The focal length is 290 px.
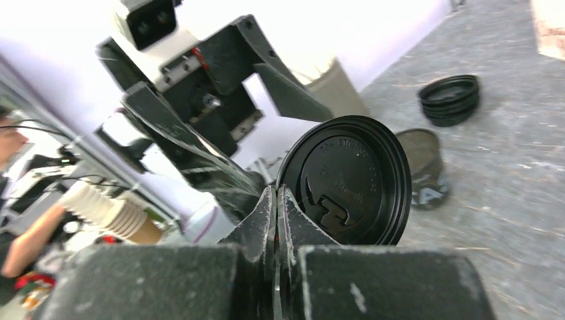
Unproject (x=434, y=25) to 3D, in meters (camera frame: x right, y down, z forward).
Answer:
(0.414, -0.366, 0.773)

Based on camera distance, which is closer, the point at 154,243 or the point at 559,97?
the point at 559,97

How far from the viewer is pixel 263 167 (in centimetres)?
79.5

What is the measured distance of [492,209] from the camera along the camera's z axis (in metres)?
0.351

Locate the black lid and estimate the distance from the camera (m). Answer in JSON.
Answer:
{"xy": [346, 179], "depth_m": 0.172}

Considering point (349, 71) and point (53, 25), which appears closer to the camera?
point (53, 25)

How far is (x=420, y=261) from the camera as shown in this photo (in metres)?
0.033

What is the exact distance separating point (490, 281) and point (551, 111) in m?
0.262

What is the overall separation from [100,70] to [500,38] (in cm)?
84.5

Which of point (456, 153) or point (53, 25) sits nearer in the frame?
point (456, 153)

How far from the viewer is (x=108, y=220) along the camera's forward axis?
0.730 metres

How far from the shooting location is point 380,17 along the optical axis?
2.564 feet

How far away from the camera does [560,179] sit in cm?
32.9

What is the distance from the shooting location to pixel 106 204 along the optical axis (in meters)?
0.733

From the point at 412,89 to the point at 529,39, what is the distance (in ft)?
0.677

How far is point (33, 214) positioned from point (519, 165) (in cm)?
94.5

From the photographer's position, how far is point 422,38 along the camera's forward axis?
76.3cm

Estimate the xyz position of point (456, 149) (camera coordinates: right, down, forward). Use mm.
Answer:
(273, -19, 445)
